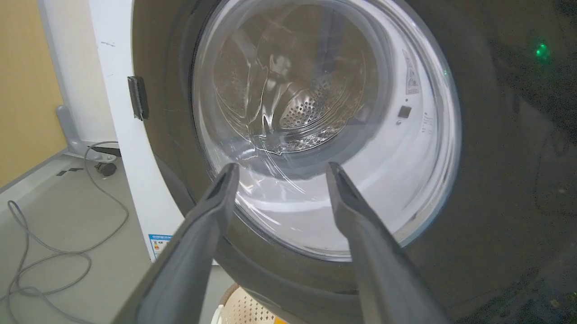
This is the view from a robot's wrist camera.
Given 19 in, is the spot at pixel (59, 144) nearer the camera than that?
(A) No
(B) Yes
(A) No
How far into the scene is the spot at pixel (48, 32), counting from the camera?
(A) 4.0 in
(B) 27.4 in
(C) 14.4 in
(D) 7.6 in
(B) 27.4 in
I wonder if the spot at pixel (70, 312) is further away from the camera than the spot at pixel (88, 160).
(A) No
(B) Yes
(A) No
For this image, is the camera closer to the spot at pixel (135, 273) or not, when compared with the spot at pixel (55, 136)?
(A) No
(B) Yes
(B) Yes
